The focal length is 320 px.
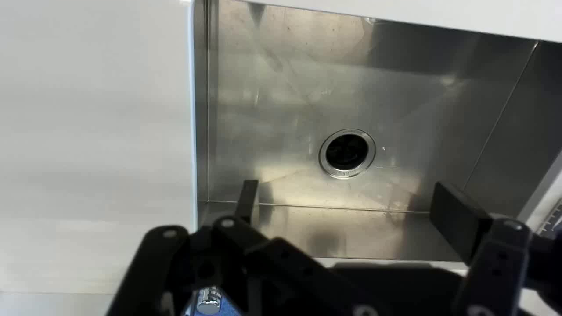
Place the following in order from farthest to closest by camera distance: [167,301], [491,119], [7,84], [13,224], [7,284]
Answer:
[491,119], [7,284], [13,224], [7,84], [167,301]

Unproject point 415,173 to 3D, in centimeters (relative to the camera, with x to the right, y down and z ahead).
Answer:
(28.6, 3.0, 69.6)

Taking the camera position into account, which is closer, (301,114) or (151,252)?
(151,252)

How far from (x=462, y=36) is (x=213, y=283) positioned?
59.6cm

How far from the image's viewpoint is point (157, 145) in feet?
1.41

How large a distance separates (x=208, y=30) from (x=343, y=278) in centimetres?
51.0

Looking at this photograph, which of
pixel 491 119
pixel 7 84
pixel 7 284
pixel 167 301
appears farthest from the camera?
pixel 491 119

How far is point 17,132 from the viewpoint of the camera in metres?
0.40

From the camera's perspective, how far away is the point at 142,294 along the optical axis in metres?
0.08

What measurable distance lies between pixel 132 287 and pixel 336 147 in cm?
59.0

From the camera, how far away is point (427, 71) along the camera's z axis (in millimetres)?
577

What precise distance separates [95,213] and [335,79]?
0.44 meters

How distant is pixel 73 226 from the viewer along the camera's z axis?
484mm

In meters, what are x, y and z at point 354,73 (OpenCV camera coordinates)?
(0.127, -0.151, 0.571)

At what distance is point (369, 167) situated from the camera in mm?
682

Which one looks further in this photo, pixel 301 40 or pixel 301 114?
pixel 301 114

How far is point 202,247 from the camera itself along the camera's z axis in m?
0.11

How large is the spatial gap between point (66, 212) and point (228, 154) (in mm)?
283

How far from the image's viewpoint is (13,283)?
1.765 ft

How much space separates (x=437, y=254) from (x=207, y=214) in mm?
480

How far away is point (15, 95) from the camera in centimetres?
37.9

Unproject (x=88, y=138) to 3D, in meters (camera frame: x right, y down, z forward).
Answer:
(-0.252, -0.027, 0.416)
